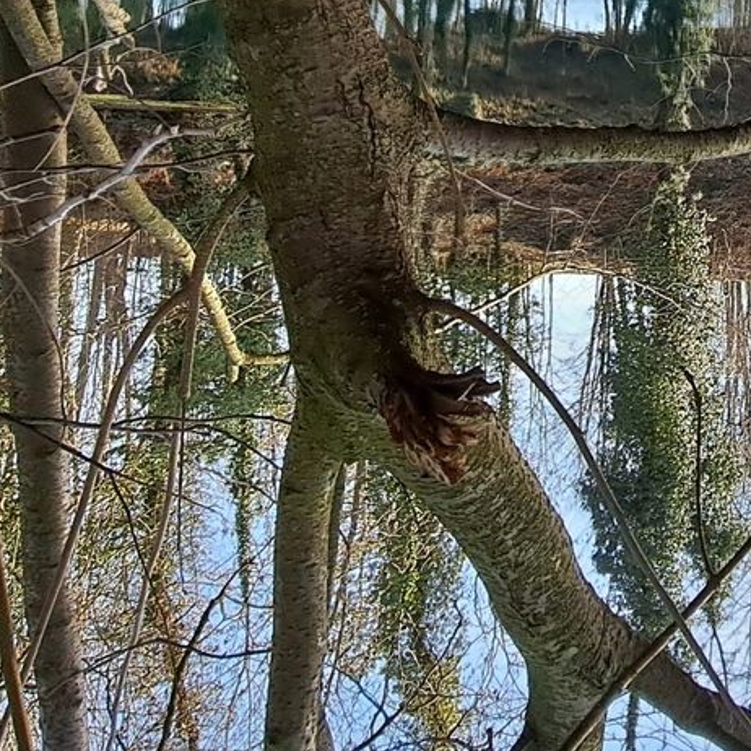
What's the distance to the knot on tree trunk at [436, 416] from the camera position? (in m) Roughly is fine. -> Its depth is about 1.3 m.
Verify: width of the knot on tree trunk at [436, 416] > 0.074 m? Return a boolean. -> True
